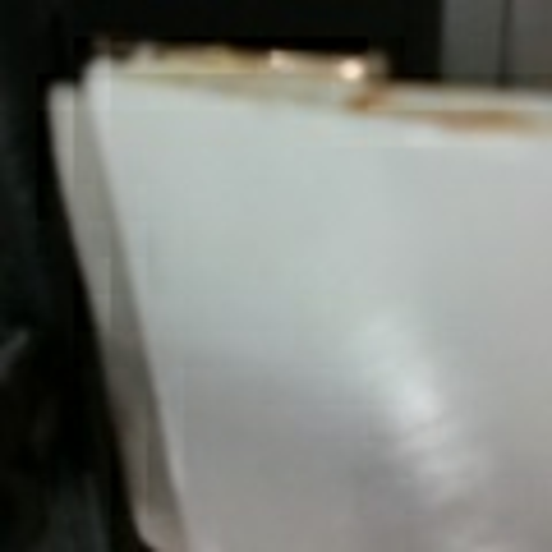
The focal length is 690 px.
> is the camera less than 3 centimetres away from pixel column 347, row 39
(1) No
(2) Yes
1
> is the camera less than 10 centimetres away from pixel column 503, row 11
(1) No
(2) Yes
2
> is the camera less than 4 centimetres away from pixel column 351, row 34
(1) Yes
(2) No
2
> is the camera less than 3 centimetres away from pixel column 347, row 16
(1) No
(2) Yes
1
